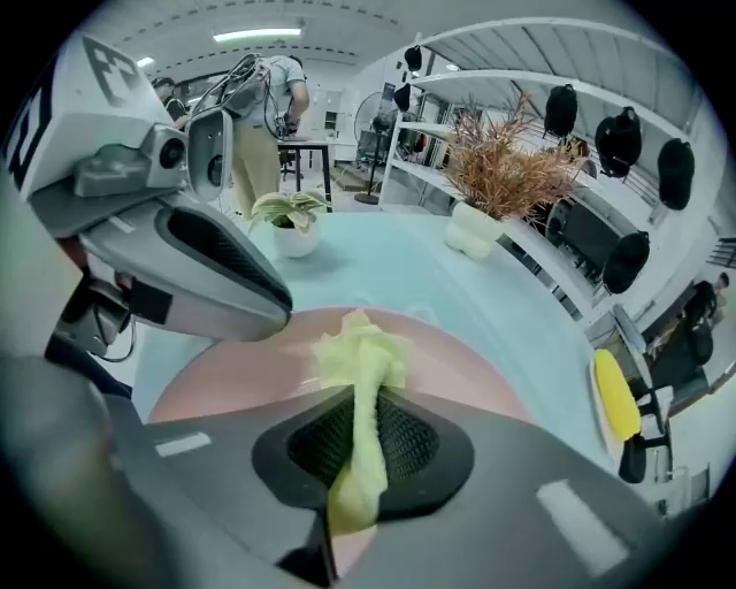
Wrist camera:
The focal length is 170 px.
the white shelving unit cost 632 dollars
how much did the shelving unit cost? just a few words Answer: 632 dollars
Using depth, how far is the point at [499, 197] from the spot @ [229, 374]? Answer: 13.8 inches
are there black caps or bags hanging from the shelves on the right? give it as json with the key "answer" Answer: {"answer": "yes"}
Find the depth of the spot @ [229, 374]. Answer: 3.4 inches
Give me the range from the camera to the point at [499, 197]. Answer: 7.5 inches
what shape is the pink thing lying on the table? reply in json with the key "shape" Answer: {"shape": "round"}
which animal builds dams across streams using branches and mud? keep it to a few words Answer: a beaver
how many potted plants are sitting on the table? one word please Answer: two
